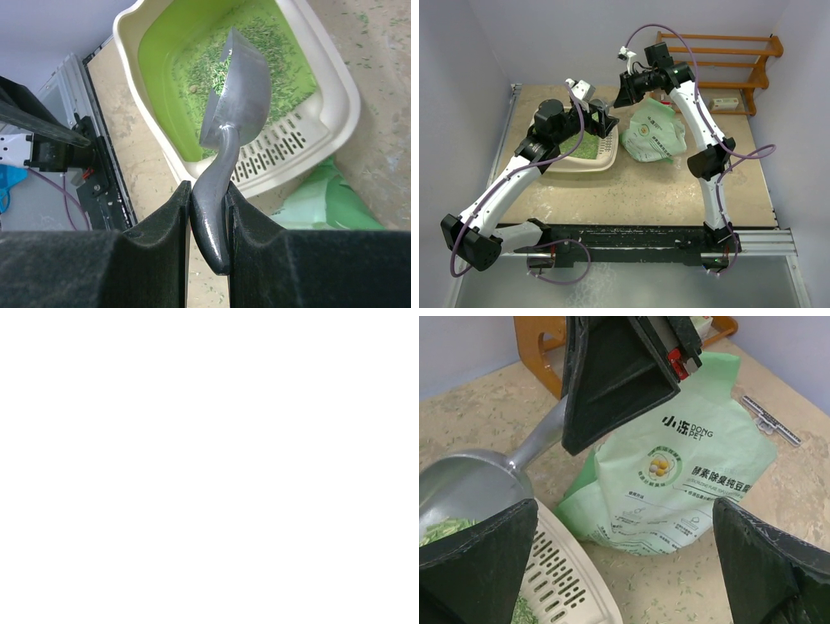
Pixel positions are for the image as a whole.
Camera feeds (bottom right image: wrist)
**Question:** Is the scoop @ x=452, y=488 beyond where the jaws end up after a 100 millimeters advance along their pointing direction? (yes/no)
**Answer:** No

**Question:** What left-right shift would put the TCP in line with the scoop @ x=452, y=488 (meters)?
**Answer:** Best guess: 0.131 meters to the left.

